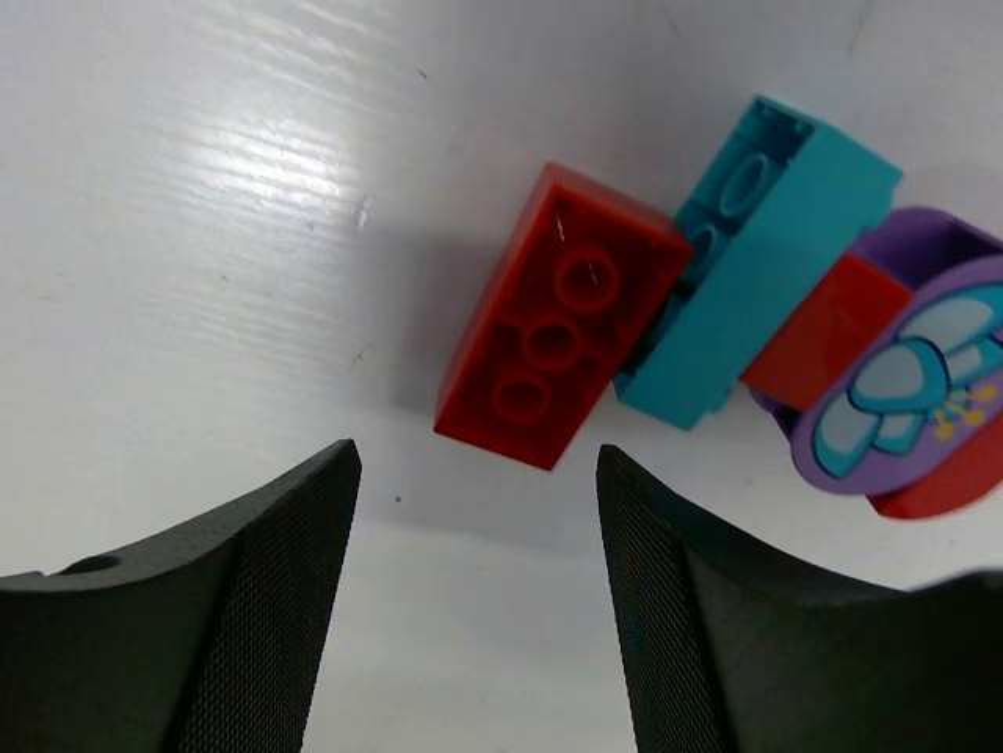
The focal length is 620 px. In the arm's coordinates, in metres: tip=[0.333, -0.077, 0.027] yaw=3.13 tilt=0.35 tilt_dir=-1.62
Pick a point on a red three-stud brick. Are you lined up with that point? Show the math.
Red three-stud brick: pixel (561, 314)
Where the gripper would land: (475, 452)
Error right in the image ≈ 0.019 m
Error up in the image ≈ 0.038 m
Image right, in the arm's axes = (cos(yaw), sin(yaw)) = (cos(3.13), sin(3.13)) = (-1.000, 0.012)
Image up, in the arm's axes = (-sin(yaw), cos(yaw)) = (-0.012, -1.000)
Move = error right · image right + error up · image up = 0.019 · (-1.000, 0.012) + 0.038 · (-0.012, -1.000) = (-0.019, -0.038) m
New position = tip + move = (0.333, -0.077) + (-0.019, -0.038) = (0.314, -0.115) m
Length of the move = √((-0.019)² + (-0.038)²) = 0.042 m
Lined up (within 0.02 m)? 0.042 ≥ 0.02, so no
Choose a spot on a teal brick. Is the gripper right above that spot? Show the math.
Teal brick: pixel (751, 259)
Where the gripper would land: (475, 452)
Error right in the image ≈ 0.052 m
Error up in the image ≈ 0.054 m
Image right, in the arm's axes = (cos(yaw), sin(yaw)) = (cos(3.13), sin(3.13)) = (-1.000, 0.012)
Image up, in the arm's axes = (-sin(yaw), cos(yaw)) = (-0.012, -1.000)
Move = error right · image right + error up · image up = 0.052 · (-1.000, 0.012) + 0.054 · (-0.012, -1.000) = (-0.053, -0.053) m
New position = tip + move = (0.333, -0.077) + (-0.053, -0.053) = (0.280, -0.130) m
Length of the move = √((-0.053)² + (-0.053)²) = 0.075 m
Lined up (within 0.02 m)? 0.075 ≥ 0.02, so no
